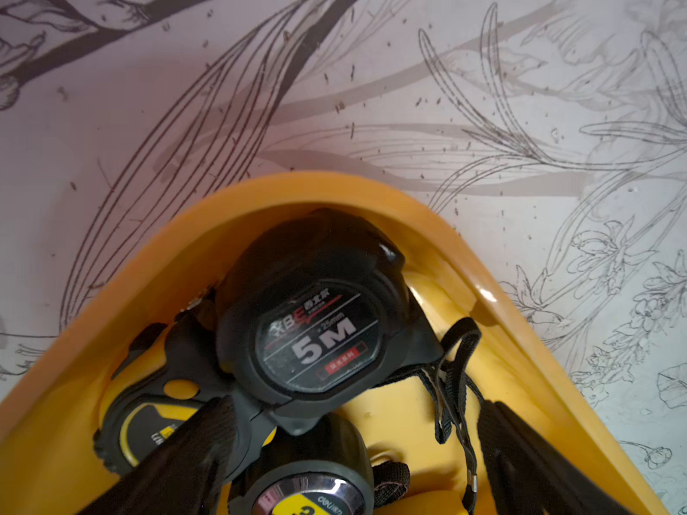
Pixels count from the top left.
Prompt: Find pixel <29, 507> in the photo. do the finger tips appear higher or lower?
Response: Higher.

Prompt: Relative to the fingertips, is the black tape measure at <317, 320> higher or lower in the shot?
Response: Higher.

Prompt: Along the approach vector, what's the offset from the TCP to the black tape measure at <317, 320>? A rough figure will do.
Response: About 1 cm.

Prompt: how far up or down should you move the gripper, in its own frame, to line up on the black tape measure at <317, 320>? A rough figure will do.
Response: Up by 3 cm.

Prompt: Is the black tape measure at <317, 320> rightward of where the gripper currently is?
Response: no

